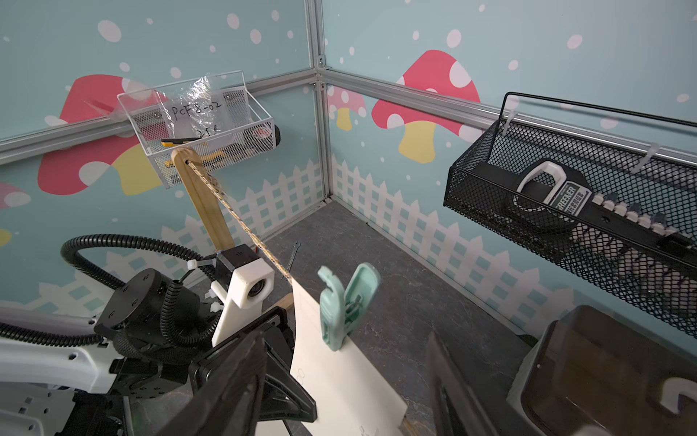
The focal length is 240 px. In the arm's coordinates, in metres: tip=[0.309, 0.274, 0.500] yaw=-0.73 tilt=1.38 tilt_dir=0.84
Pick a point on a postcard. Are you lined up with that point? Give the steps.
Postcard: at (339, 377)
Going straight down, the gripper lands at: (345, 430)
Offset right in the picture ≈ -0.004 m
Offset up in the picture ≈ 0.023 m
Picture right, in the arm's axes = (cos(yaw), sin(yaw)) = (cos(-0.73), sin(-0.73)) = (0.745, -0.667)
Picture up, in the arm's axes = (-sin(yaw), cos(yaw)) = (0.667, 0.745)
Move = offset right × picture right + offset up × picture up = -0.004 × (0.745, -0.667) + 0.023 × (0.667, 0.745) = (0.012, 0.020) m
Goal = tip + move = (0.309, 0.274) + (0.012, 0.020) = (0.321, 0.294) m
Length of the move = √(0.012² + 0.020²) = 0.023 m
Lined up (within 0.02 m)? 0.023 ≥ 0.02, so no
